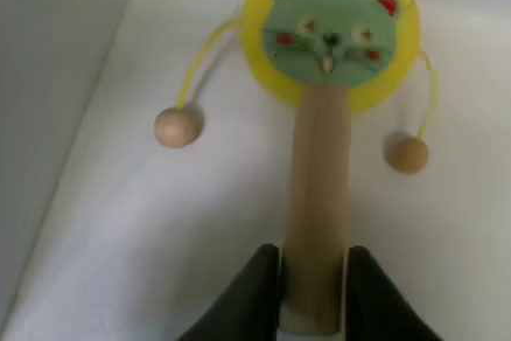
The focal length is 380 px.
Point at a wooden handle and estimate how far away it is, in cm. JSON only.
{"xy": [317, 208], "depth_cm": 9.4}
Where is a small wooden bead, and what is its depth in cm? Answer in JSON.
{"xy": [175, 126], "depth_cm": 11.8}
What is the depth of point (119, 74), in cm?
12.6
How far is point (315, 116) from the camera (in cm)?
10.6
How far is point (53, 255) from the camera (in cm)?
10.6
